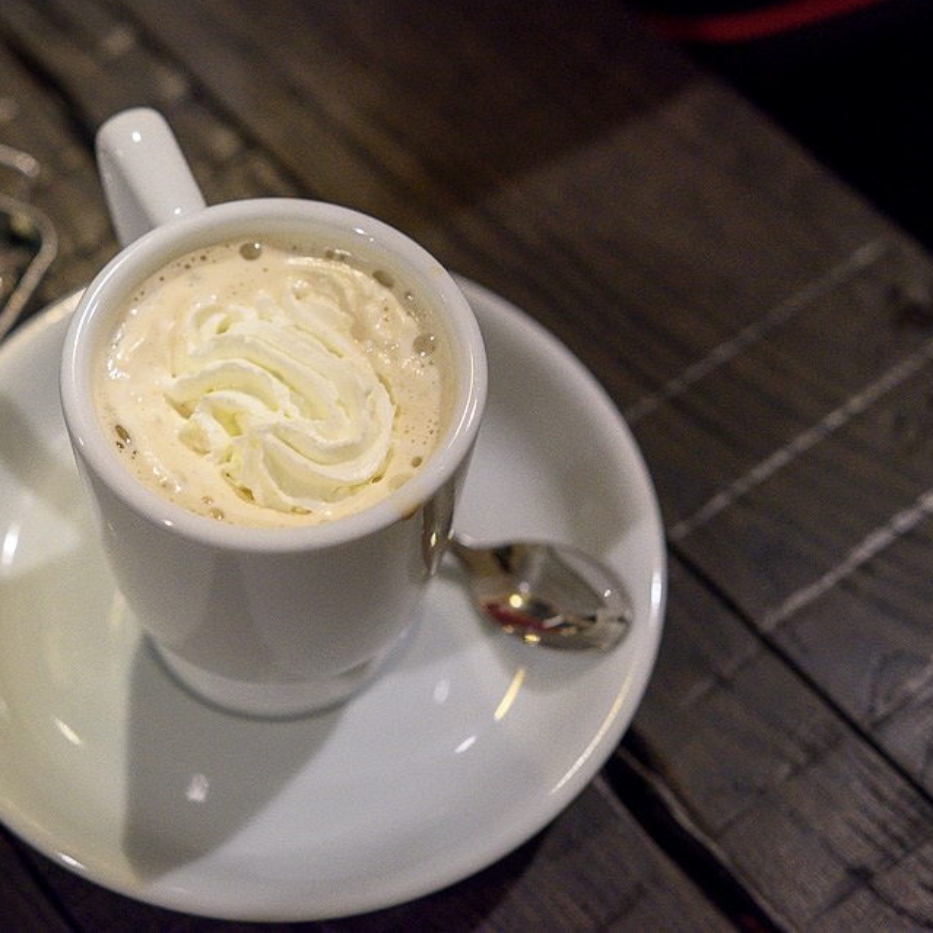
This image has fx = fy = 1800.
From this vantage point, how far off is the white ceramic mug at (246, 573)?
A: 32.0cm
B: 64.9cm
A
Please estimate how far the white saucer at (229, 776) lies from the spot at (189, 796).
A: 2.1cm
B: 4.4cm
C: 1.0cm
C
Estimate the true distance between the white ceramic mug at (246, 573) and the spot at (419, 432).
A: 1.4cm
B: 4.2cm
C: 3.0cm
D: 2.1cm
B
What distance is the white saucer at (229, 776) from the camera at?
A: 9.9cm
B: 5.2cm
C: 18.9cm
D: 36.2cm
D
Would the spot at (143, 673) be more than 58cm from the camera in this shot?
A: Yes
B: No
B
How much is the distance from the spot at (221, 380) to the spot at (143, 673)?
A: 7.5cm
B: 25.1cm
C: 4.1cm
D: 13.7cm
A
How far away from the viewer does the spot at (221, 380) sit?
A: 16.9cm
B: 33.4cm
B
